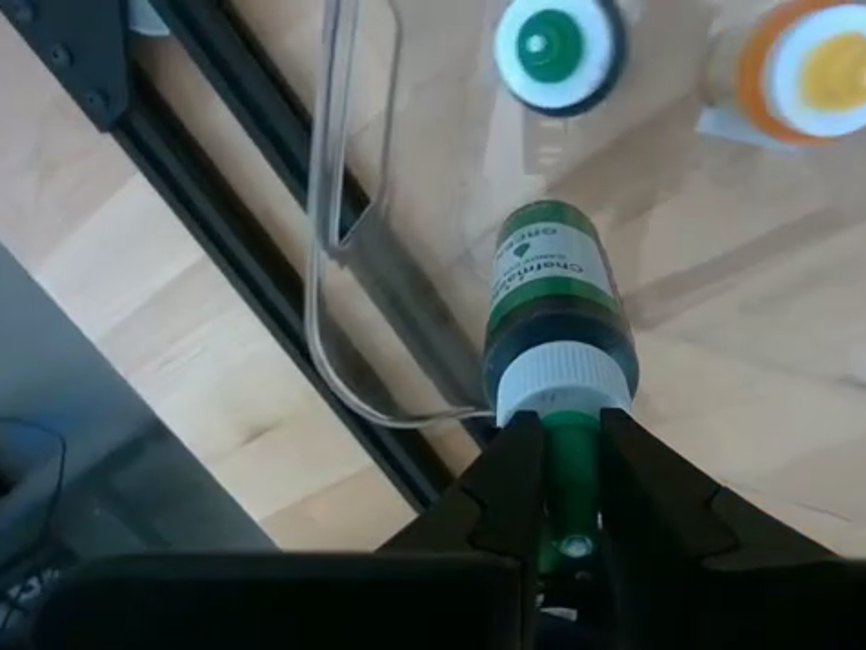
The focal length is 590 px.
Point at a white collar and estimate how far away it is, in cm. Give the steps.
Location: (557, 379)
Opposite edges: (499, 386), (623, 375)
Span in pixels = √((623 - 499)² + (386 - 375)²) = 124 px
Actual span ≈ 2.3 cm
Distance from the camera = focal length · actual span / span in pixels = 590 · 2.3 / 124 = 10.9 cm
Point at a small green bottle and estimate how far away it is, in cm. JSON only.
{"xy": [548, 283], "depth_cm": 12.9}
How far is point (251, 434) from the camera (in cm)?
34.0
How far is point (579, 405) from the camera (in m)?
0.103
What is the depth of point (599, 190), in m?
0.248
